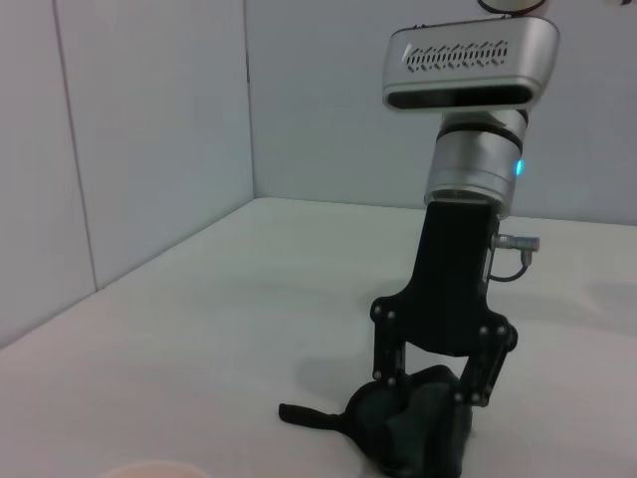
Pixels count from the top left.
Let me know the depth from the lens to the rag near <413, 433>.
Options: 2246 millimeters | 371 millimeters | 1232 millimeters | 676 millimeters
371 millimeters
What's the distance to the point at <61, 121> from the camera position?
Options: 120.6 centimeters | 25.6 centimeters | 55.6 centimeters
55.6 centimeters
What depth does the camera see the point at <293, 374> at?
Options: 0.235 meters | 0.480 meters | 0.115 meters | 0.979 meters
0.480 meters
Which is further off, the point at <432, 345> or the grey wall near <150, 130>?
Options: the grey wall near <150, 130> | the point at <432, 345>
the grey wall near <150, 130>
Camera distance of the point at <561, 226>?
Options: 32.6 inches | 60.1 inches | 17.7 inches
32.6 inches
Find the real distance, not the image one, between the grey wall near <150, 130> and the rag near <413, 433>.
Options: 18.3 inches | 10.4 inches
18.3 inches
